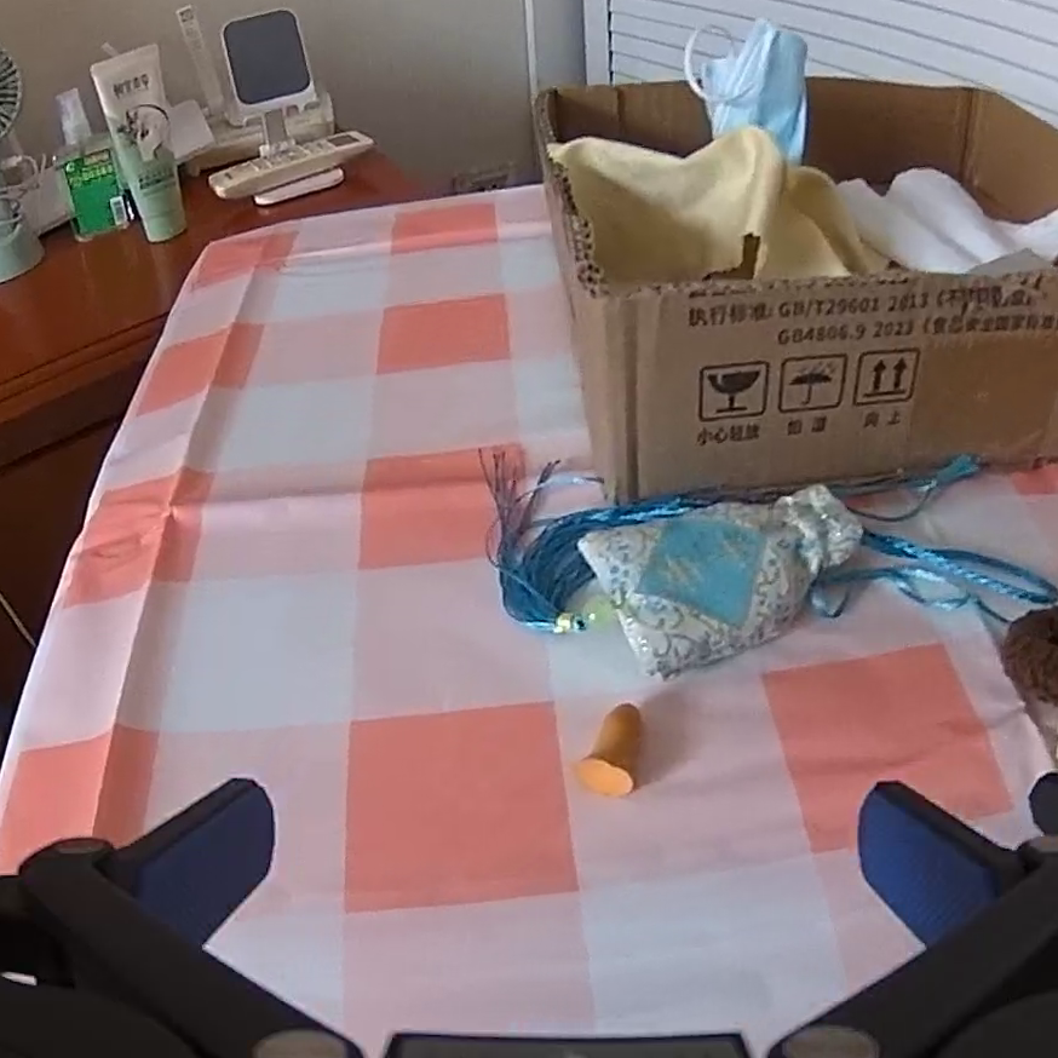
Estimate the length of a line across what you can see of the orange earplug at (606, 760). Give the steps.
Actual size ≈ 2.1 cm
Edges: (603, 795), (612, 710)
Size in the image = √((612 - 603)² + (795 - 710)²) = 85 px
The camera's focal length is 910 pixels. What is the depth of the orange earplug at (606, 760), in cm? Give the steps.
Distance = focal length · actual size / size in the image = 910 · 2.1 / 85 = 22.5 cm
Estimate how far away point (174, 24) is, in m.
0.732
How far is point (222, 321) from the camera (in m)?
0.396
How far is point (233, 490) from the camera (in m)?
0.302
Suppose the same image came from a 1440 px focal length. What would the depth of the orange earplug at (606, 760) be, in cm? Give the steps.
Distance = focal length · actual size / size in the image = 1440 · 2.1 / 85 = 35.6 cm
